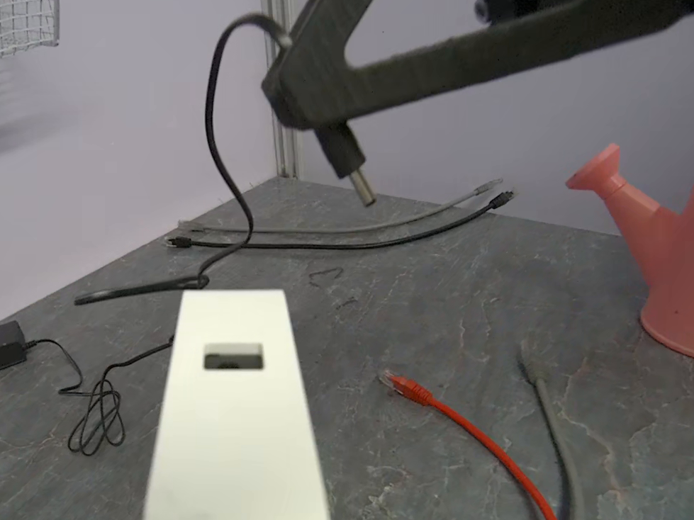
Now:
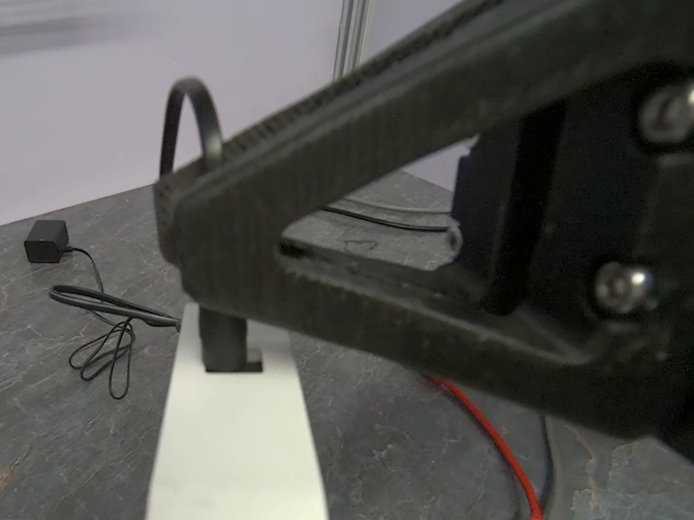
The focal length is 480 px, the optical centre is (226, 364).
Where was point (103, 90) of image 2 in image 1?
[45, 185]
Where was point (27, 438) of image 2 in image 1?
out of view
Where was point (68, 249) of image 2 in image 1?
[34, 343]
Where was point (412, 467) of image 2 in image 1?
[415, 507]
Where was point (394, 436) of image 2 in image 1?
[390, 475]
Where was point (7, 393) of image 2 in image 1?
out of view
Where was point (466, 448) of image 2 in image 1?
[470, 472]
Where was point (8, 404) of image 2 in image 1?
out of view
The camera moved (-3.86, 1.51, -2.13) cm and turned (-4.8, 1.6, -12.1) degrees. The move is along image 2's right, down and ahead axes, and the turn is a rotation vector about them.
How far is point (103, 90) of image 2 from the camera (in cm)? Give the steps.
Match in image 1: (45, 185)
Lens distortion: small, but non-square pixels can throw off triangulation
Depth by eye ≈ 63.4 cm
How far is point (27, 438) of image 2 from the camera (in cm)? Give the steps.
Match in image 1: out of view, so can't triangulate
Depth by eye ≈ 36.6 cm
